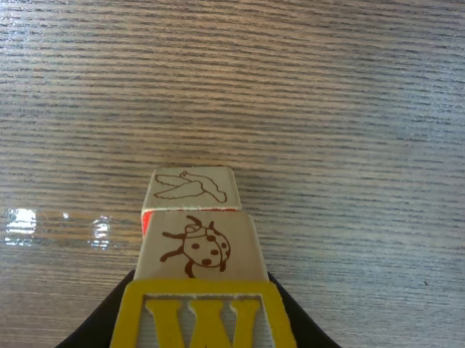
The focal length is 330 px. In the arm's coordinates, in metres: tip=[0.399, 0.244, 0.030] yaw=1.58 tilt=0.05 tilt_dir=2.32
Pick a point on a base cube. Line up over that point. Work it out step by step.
Base cube: pixel (188, 188)
Going straight down, the gripper lands at: (197, 215)
Offset right in the picture: about -0.004 m
Offset up in the picture: about 0.021 m
Picture right, in the arm's axes = (cos(yaw), sin(yaw)) = (cos(1.58), sin(1.58)) = (-0.009, 1.000)
Picture up, in the arm's axes = (-sin(yaw), cos(yaw)) = (-1.000, -0.009)
Move = offset right * picture right + offset up * picture up = -0.004 * (-0.009, 1.000) + 0.021 * (-1.000, -0.009) = (-0.021, -0.004) m
Target = tip + move = (0.399, 0.244) + (-0.021, -0.004) = (0.378, 0.240) m
Distance to move = sqrt((-0.021)^2 + (-0.004)^2) = 0.021 m
Lined up before the move (within 0.02 m)? 0.021 >= 0.02, so no
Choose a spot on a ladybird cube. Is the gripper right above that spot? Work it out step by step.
Ladybird cube: pixel (203, 250)
Going straight down, the gripper lands at: (197, 215)
Offset right in the picture: about 0.000 m
Offset up in the picture: about 0.020 m (as if seen from straight overhead; perspective puts the point's pixel below the landing spot)
Picture right, in the arm's axes = (cos(yaw), sin(yaw)) = (cos(1.58), sin(1.58)) = (-0.009, 1.000)
Picture up, in the arm's axes = (-sin(yaw), cos(yaw)) = (-1.000, -0.009)
Move = offset right * picture right + offset up * picture up = 0.000 * (-0.009, 1.000) + 0.020 * (-1.000, -0.009) = (-0.020, 0.000) m
Target = tip + move = (0.399, 0.244) + (-0.020, 0.000) = (0.379, 0.244) m
Distance to move = sqrt((-0.020)^2 + 0.000^2) = 0.02000 m
Lined up (within 0.02 m)? 0.02000 >= 0.02, so no
